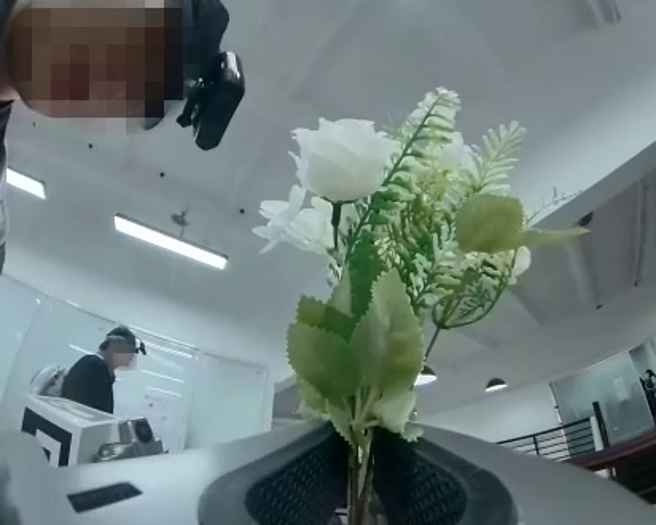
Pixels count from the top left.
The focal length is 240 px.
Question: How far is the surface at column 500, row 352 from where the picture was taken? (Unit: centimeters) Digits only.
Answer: 511.8

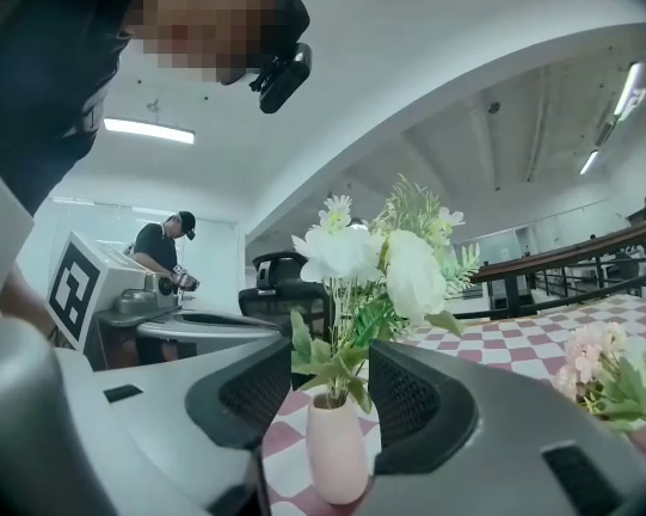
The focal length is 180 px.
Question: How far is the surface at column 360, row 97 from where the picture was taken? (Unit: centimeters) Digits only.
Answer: 148.7

